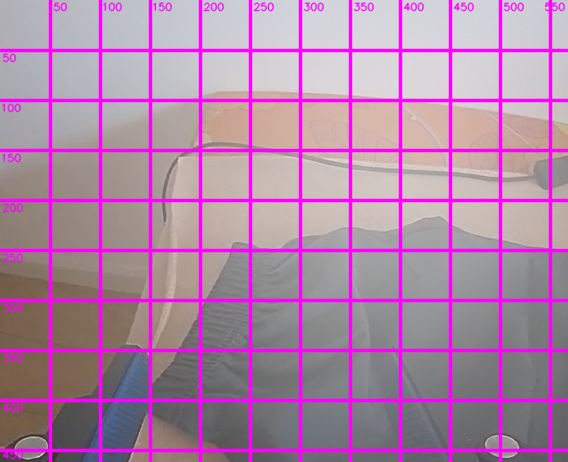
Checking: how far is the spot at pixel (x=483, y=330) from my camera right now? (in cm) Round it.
24cm.

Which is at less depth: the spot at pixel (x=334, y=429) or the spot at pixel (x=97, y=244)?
The spot at pixel (x=334, y=429).

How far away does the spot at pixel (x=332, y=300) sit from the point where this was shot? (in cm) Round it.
25cm.

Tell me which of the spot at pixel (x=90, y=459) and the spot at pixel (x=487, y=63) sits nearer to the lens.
The spot at pixel (x=90, y=459).

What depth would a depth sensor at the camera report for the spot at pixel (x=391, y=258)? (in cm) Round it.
27cm.

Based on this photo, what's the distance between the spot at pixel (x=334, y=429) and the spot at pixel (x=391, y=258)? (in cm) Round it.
11cm.

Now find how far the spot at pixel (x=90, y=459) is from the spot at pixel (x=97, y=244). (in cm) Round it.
58cm.

